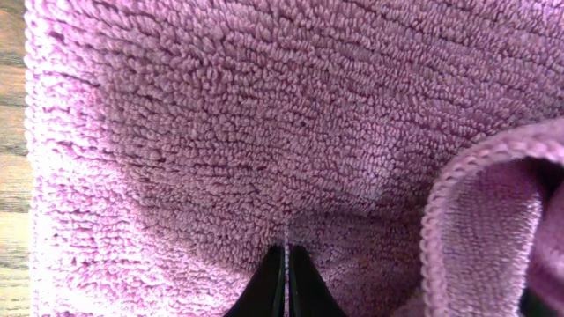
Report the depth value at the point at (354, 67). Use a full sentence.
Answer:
The depth of the point at (354, 67) is 7 cm.
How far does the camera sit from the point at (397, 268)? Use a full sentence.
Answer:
In camera coordinates, the point at (397, 268) has a depth of 10 cm.
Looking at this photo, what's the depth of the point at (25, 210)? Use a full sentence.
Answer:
Measured from the camera, the point at (25, 210) is 7 cm away.
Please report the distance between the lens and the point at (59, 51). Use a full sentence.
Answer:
The camera is separated from the point at (59, 51) by 6 cm.
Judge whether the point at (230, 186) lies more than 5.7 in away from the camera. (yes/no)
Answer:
no
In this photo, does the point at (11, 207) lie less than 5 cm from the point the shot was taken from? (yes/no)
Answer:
no
